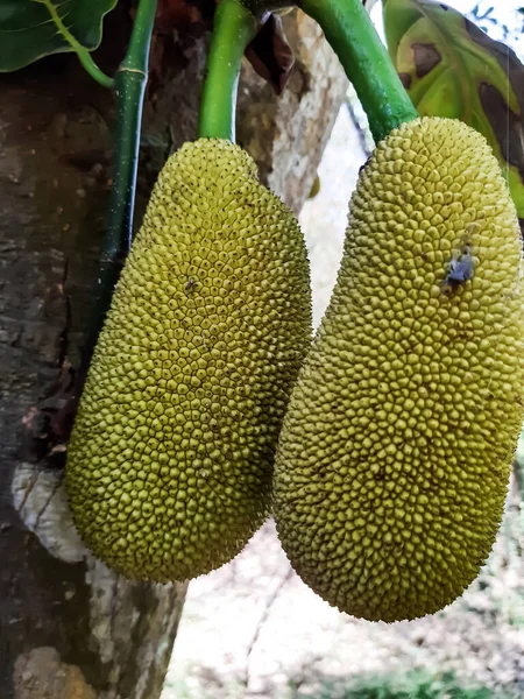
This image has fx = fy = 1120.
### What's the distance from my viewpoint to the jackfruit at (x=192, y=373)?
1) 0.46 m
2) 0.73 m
2

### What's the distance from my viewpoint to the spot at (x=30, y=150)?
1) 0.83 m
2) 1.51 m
1

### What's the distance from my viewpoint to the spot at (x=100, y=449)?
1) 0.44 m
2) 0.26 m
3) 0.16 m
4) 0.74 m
4

